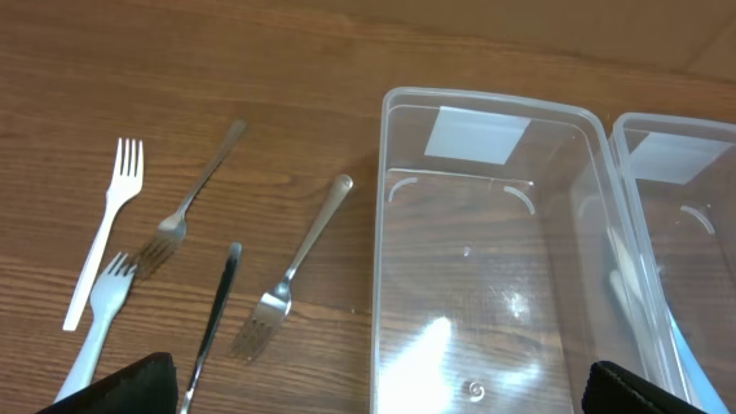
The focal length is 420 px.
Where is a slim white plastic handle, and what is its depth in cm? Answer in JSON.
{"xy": [98, 246], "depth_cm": 34.8}
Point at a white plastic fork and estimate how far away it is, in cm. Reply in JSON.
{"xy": [127, 177], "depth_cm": 38.0}
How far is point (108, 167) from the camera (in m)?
0.385
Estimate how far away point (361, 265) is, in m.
0.370
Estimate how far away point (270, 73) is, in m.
0.466
